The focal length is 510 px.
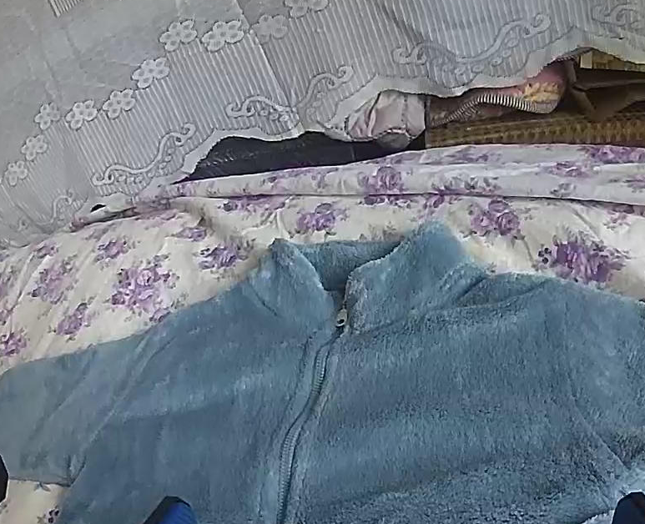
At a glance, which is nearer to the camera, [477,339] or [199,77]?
[477,339]

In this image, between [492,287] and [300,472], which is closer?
[300,472]

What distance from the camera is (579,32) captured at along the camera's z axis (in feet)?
1.482

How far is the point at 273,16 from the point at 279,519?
1.724 feet

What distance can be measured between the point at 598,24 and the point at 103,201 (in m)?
0.671

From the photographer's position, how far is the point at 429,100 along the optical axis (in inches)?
22.72

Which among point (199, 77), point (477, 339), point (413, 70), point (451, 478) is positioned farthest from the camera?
point (199, 77)

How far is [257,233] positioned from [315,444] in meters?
0.243

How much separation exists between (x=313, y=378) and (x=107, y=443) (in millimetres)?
155

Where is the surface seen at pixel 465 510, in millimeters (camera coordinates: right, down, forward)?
(65, 116, 214)

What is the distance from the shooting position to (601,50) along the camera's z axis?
0.446 m

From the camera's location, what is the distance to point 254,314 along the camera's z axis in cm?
38.9

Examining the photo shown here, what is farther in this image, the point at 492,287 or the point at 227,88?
the point at 227,88

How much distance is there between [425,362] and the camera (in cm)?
30.3

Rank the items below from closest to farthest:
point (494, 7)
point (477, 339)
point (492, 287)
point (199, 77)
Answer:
point (477, 339) → point (492, 287) → point (494, 7) → point (199, 77)

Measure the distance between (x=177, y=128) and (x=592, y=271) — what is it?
53.6 cm

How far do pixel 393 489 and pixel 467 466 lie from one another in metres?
0.040

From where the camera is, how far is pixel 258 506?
256mm

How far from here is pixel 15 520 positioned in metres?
0.290

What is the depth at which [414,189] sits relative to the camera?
1.433 ft

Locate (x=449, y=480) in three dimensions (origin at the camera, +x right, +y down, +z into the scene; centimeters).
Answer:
(6.1, 10.7, 23.1)

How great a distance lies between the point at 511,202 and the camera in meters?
0.395

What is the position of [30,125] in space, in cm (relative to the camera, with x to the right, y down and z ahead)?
(-43.4, -21.7, 65.5)
